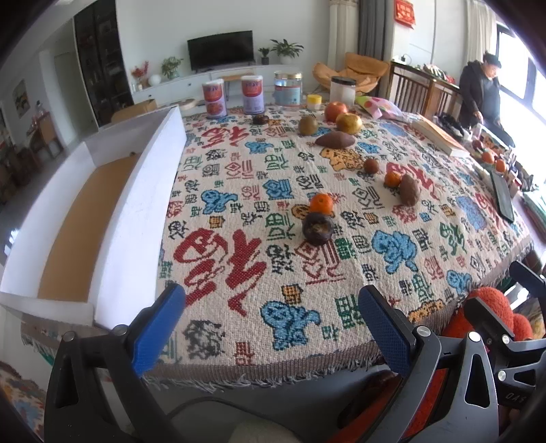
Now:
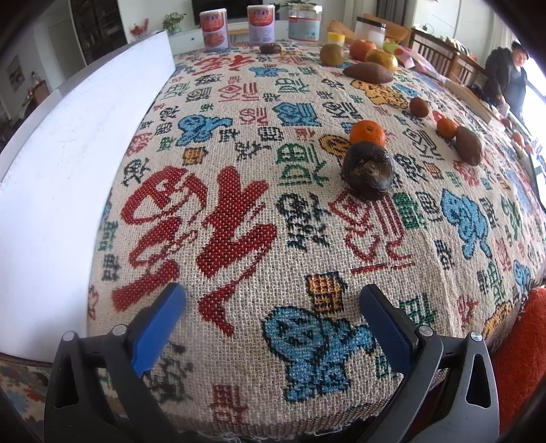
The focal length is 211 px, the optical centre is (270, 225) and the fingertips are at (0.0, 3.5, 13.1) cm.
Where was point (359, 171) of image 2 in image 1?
[310, 230]
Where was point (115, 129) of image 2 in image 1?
[159, 199]
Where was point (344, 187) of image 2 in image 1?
[303, 239]
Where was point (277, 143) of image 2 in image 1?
[266, 213]
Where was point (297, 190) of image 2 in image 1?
[277, 242]
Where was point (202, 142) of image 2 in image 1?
[220, 212]
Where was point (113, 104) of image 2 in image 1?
[156, 181]
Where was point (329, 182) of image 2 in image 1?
[295, 236]
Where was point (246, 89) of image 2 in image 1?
[244, 167]
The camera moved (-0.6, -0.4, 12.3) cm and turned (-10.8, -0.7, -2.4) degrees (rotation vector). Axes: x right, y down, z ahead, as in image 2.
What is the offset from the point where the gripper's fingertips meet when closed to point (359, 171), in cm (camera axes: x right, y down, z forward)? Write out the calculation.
In image 1: (310, 230)
Lens distortion: too large to triangulate
Estimated depth ≈ 12.8 cm
Right of the camera ≈ 5.9 cm
Down from the camera ≈ -3.6 cm
Offset = (right, down, depth) − fingertips = (5.9, -3.6, 12.8) − (0.0, 3.5, 13.1) = (5.9, -7.1, -0.3) cm
If I closed now, would that point be between the fingertips? no
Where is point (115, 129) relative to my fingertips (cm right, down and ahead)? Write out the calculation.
In image 1: (159, 199)
Lens distortion: too large to triangulate
Estimated depth ≈ 15.1 cm
Right of the camera ≈ -15.4 cm
Down from the camera ≈ -9.6 cm
Offset = (right, down, depth) − fingertips = (-15.4, -9.6, 15.1) − (0.0, 3.5, 13.1) = (-15.4, -13.1, 2.0) cm
If I closed now, would that point be between the fingertips? no
